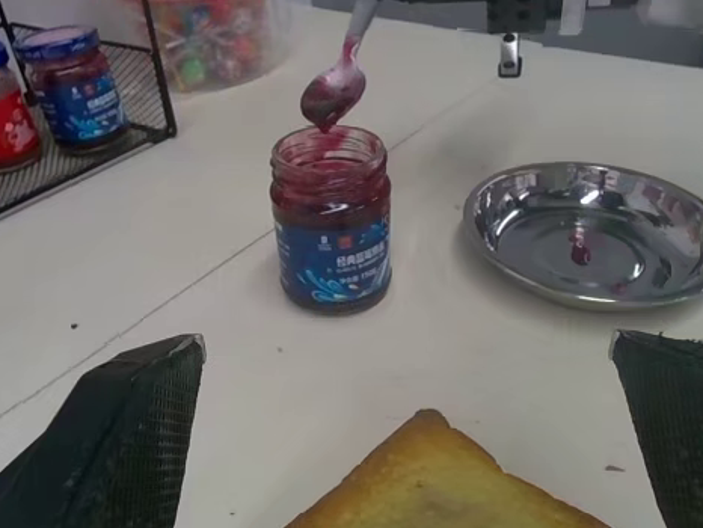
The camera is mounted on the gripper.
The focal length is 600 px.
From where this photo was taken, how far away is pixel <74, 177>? That's 440 millimetres.
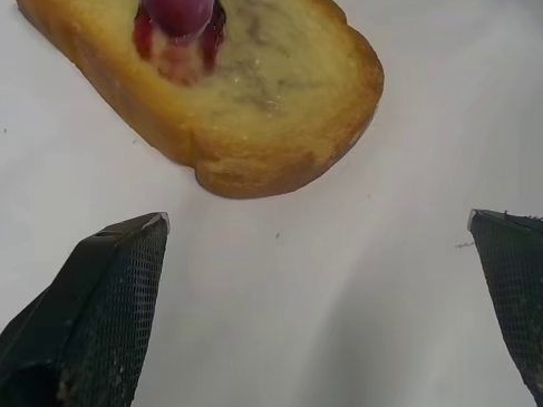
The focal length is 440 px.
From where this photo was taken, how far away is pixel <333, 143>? That's 162 millimetres.
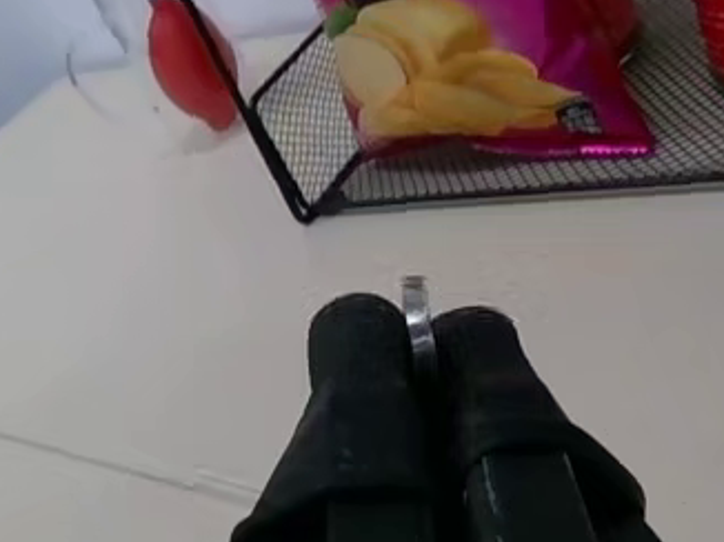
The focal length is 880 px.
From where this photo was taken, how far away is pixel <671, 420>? That's 252 millimetres.
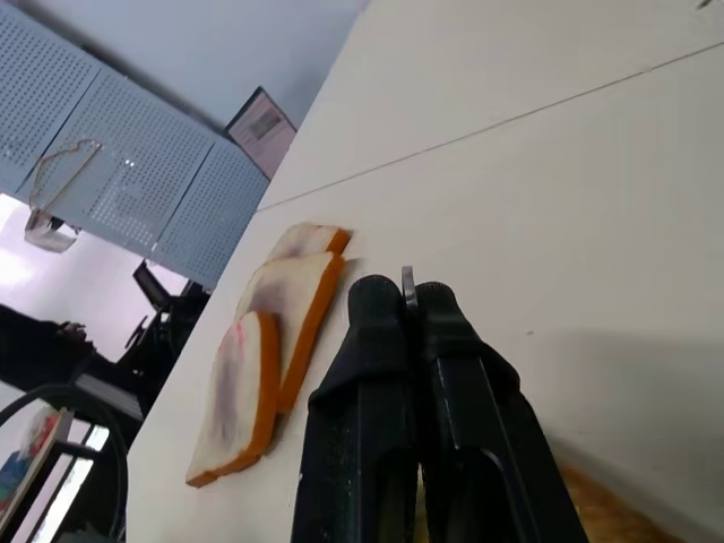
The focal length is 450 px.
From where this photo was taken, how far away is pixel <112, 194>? That's 1383 millimetres.
